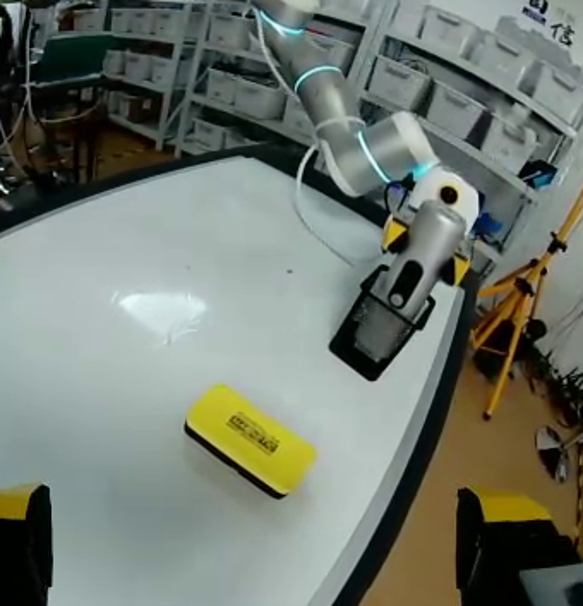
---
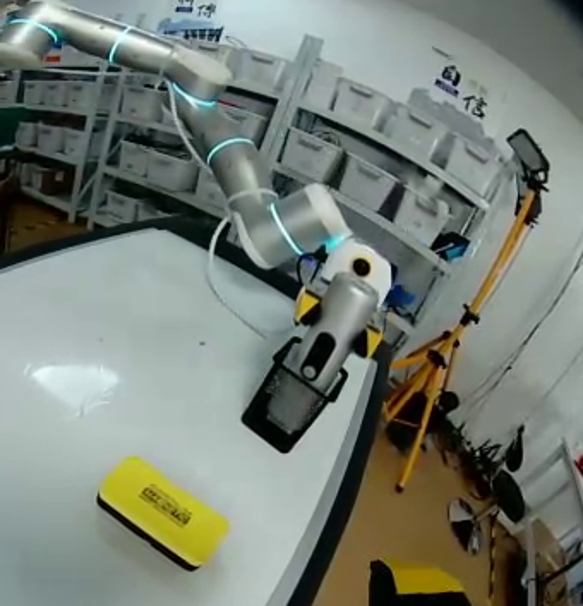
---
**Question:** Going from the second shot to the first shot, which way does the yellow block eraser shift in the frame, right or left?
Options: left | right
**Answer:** right

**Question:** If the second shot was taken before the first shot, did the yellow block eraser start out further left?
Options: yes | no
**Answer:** yes

